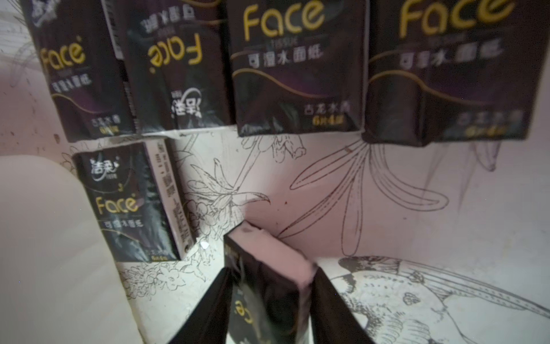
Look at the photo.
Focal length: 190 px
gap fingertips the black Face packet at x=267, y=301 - 1.2 cm.
